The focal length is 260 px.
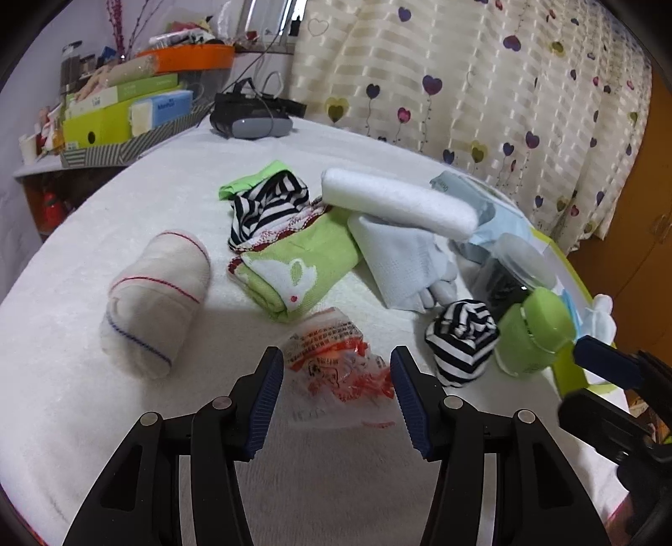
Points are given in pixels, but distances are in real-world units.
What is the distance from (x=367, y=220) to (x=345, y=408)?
0.110m

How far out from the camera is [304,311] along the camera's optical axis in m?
0.146

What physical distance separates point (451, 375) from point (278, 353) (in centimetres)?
10.3

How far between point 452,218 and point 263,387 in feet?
0.442

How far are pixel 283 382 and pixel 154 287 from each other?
0.261 feet

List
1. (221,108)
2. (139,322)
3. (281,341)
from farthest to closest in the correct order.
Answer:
(221,108)
(281,341)
(139,322)

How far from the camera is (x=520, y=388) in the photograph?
6.08 inches

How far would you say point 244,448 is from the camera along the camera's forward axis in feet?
0.196

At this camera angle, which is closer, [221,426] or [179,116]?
[221,426]

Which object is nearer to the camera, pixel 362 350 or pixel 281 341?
pixel 362 350

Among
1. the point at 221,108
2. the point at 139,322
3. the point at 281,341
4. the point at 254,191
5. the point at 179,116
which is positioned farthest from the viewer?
the point at 179,116

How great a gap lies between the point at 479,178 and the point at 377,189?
2.654ft

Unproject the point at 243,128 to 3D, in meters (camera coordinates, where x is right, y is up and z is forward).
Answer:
(-0.147, 0.252, 0.341)

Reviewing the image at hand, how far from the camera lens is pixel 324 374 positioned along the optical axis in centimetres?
12.0

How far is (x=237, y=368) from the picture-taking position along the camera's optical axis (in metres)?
0.126

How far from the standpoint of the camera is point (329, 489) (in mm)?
93

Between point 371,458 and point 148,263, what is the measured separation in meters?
0.147

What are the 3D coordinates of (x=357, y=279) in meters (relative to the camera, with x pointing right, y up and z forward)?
(0.016, 0.004, 0.194)

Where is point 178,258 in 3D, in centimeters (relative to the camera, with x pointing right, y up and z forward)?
(-8.0, 1.4, 11.5)

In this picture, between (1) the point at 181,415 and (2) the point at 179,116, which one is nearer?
(1) the point at 181,415

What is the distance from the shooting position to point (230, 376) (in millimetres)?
122

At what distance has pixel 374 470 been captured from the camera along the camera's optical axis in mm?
103

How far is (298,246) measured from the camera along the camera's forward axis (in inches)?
6.22
